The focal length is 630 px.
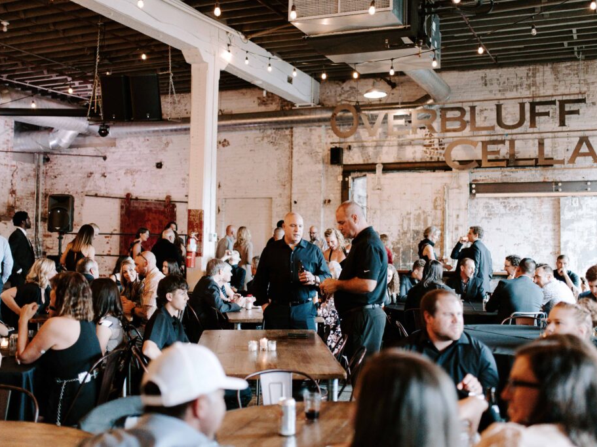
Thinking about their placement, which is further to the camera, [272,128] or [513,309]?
[272,128]

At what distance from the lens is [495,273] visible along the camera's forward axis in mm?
11117

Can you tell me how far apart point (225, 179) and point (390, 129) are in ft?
12.7

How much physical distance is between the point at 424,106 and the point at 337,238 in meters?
4.44

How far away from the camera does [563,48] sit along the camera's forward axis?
33.9ft

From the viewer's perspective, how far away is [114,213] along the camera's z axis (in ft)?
46.9

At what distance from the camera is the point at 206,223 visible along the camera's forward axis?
9.01 metres

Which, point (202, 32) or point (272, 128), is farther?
point (272, 128)

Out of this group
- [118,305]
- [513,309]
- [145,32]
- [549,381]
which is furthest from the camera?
[145,32]

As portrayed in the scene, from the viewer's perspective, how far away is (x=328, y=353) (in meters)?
4.08

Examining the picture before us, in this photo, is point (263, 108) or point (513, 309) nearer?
point (513, 309)

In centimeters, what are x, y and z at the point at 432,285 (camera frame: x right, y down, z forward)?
(140, 64, 657)

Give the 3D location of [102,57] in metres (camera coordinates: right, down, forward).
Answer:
(-3.48, -2.96, 11.27)

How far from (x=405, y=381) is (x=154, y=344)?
10.1ft

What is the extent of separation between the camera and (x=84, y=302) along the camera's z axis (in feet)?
12.6

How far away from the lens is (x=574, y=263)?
1070 centimetres

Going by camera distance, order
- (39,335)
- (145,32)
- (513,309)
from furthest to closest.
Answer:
(145,32)
(513,309)
(39,335)

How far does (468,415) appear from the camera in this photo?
245cm

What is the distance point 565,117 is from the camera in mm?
10678

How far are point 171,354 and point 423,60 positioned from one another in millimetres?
7737

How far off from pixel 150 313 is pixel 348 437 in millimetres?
3928

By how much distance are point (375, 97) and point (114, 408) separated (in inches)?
336

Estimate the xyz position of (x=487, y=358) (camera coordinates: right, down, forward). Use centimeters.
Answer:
(92, 66, 308)
